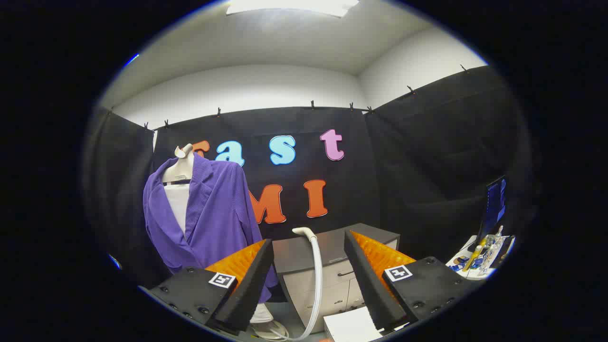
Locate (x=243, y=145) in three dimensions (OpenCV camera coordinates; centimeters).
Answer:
(-49.6, -27.9, 109.7)

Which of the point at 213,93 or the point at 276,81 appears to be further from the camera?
the point at 276,81

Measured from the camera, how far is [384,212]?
1.298 meters

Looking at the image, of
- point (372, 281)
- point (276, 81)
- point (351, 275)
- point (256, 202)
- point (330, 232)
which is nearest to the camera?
point (372, 281)

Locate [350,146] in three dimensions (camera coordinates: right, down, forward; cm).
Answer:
(37.8, -32.3, 133.9)

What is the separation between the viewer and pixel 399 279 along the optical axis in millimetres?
56

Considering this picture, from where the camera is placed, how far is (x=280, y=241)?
72.2 centimetres

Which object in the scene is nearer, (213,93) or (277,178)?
(277,178)

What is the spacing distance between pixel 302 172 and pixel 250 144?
482mm

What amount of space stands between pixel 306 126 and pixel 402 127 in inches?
33.45

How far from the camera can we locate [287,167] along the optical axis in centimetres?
116.4

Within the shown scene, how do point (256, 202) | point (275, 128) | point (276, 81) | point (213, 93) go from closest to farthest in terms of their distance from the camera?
point (256, 202), point (275, 128), point (213, 93), point (276, 81)

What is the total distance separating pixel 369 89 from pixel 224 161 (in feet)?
7.587

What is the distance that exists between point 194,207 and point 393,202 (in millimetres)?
1402

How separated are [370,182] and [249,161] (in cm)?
104.9

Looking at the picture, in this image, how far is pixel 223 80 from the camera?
139.0 cm

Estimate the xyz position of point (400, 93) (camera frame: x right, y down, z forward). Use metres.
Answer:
(1.120, -1.169, 1.380)

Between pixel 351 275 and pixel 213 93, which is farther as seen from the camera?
pixel 213 93

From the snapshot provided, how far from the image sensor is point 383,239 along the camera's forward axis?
0.588m

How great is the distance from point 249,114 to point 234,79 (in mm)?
977

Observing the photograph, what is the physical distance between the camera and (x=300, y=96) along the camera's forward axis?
1.644 metres

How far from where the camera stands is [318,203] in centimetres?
120.1

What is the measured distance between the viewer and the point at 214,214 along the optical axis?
15.92 inches
